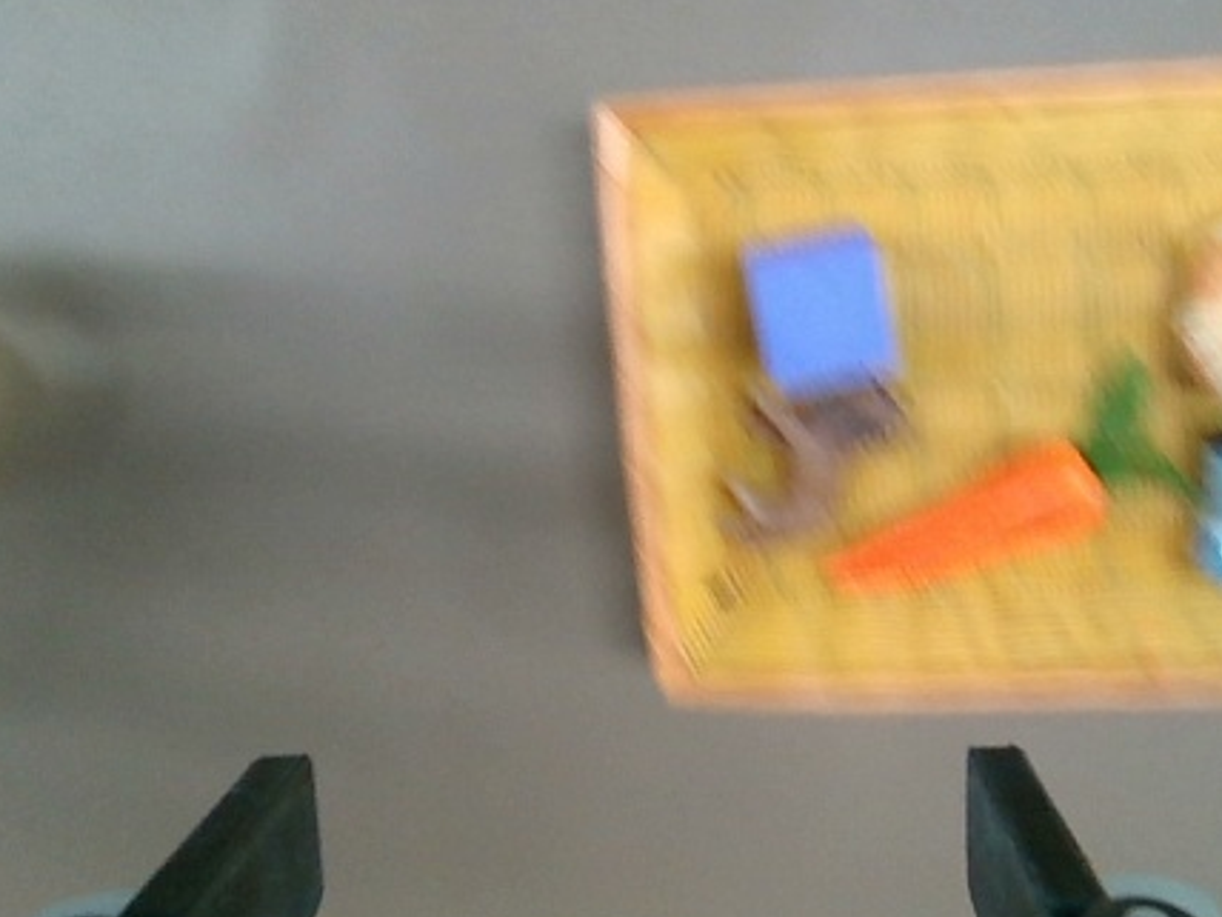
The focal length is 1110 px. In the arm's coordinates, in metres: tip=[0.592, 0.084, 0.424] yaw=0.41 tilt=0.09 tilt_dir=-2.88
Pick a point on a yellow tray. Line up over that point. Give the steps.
Yellow tray: at (1034, 204)
Going straight down, the gripper lands at: (763, 406)
Gap right in the picture ~ 0.133 m
Gap up in the picture ~ 0.097 m
Picture right, in the arm's axes = (cos(yaw), sin(yaw)) = (cos(0.41), sin(0.41)) = (0.917, 0.399)
Picture up, in the arm's axes = (-sin(yaw), cos(yaw)) = (-0.399, 0.917)
Move = gap right * picture right + gap up * picture up = 0.133 * (0.917, 0.399) + 0.097 * (-0.399, 0.917) = (0.083, 0.142) m
Goal = tip + move = (0.592, 0.084) + (0.083, 0.142) = (0.675, 0.226) m
Distance to move = sqrt(0.083**2 + 0.142**2) = 0.164 m
Lined up before moving (within 0.02 m)? 0.164 >= 0.02, so no
